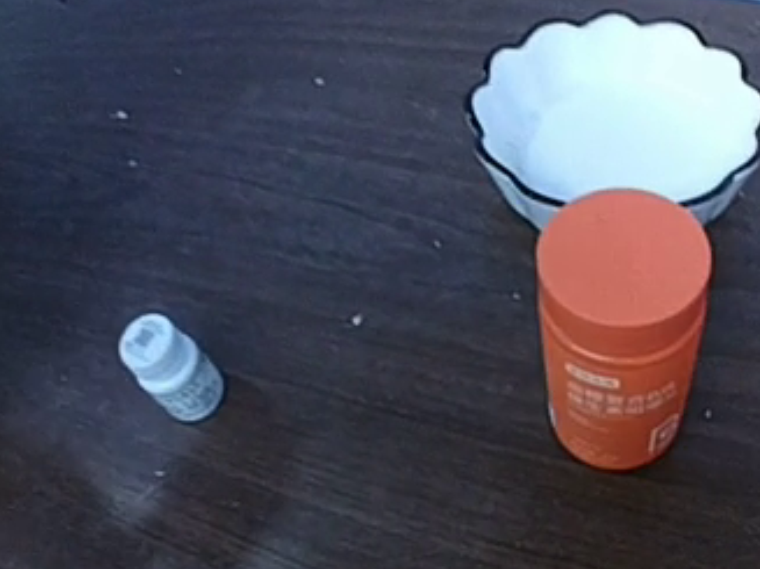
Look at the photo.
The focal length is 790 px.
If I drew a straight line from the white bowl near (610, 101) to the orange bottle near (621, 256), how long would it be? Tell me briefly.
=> 7.9 inches
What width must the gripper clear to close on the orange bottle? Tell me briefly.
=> roughly 1.9 inches
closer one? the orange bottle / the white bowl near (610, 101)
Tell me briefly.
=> The orange bottle, it seems.
